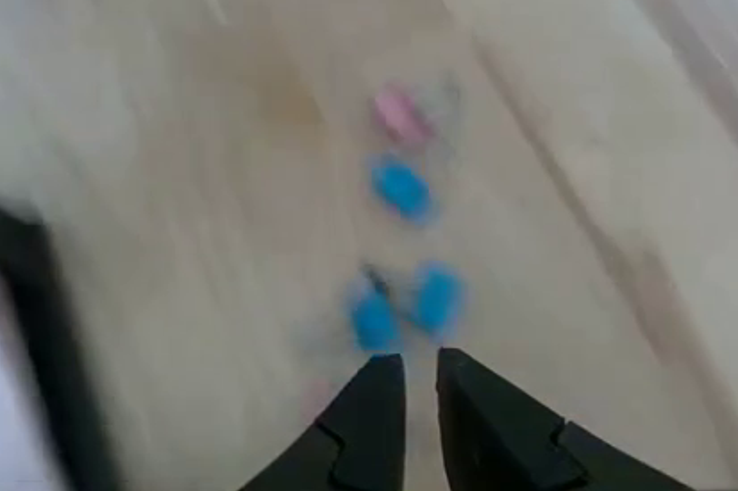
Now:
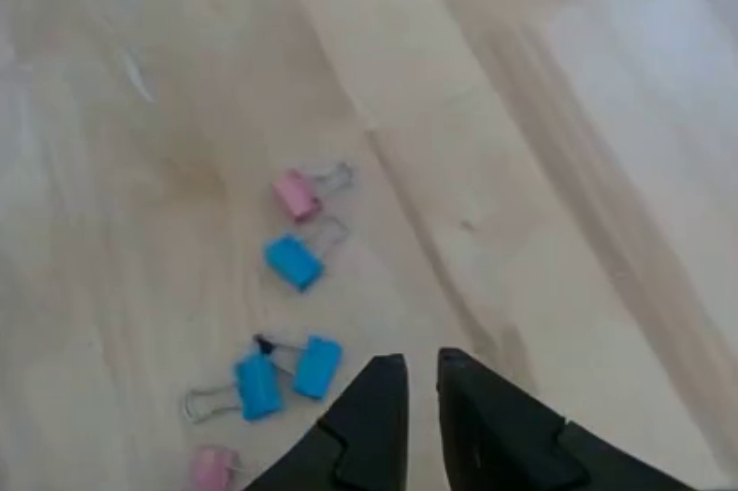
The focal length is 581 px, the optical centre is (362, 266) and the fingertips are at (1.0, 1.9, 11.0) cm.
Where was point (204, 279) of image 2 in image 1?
[307, 211]
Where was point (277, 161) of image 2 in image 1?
[375, 80]
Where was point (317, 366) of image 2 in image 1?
[435, 297]
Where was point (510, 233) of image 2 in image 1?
[646, 145]
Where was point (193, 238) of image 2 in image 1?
[292, 169]
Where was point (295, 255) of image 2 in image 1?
[403, 182]
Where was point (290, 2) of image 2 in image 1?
out of view
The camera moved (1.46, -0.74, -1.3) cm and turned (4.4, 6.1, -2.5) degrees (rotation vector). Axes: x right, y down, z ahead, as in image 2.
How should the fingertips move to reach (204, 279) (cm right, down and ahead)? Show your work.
Same point in image 1: (307, 211)
Lens distortion: small
With the camera's turn undone = (307, 211) rotated by (-4.4, -6.1, 2.5) degrees = (246, 252)
Shift in x = 246 - 204 = 42 px
Pixels from centre = 246 - 362 = -116 px
Depth = (focal length · move right - pixels from centre · move ahead) / shift = (581 · 1.46 - (-116) · (-1.3)) / 42 = (848.26 - 150.8) / 42 = 697.46 / 42 = 16.6 cm
Right of the camera = (x - centre x) · depth / focal length = (204 - 362) · 16.6 / 581 = -4.5 cm
Down from the camera = (y - centre y) · depth / focal length = (279 - 266) · 16.6 / 581 = 0.4 cm
Offset = (right, down, depth) - fingertips = (-4.5, 0.4, 16.6) - (1.0, 1.9, 11.0) = (-5.5, -1.5, 5.6) cm
Between the fingers? no
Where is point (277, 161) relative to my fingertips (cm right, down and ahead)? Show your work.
Same point in image 1: (375, 80)
Lens distortion: small
With the camera's turn undone = (375, 80) rotated by (-4.4, -6.1, 2.5) degrees = (320, 127)
Shift in x = 320 - 277 = 43 px
Pixels from centre = 320 - 362 = -42 px
Depth = (focal length · move right - pixels from centre · move ahead) / shift = (581 · 1.46 - (-42) · (-1.3)) / 43 = (848.26 - 54.6) / 43 = 793.66 / 43 = 18.5 cm
Right of the camera = (x - centre x) · depth / focal length = (277 - 362) · 18.5 / 581 = -2.7 cm
Down from the camera = (y - centre y) · depth / focal length = (161 - 266) · 18.5 / 581 = -3.3 cm
Offset = (right, down, depth) - fingertips = (-2.7, -3.3, 18.5) - (1.0, 1.9, 11.0) = (-3.7, -5.2, 7.5) cm
Between the fingers? no
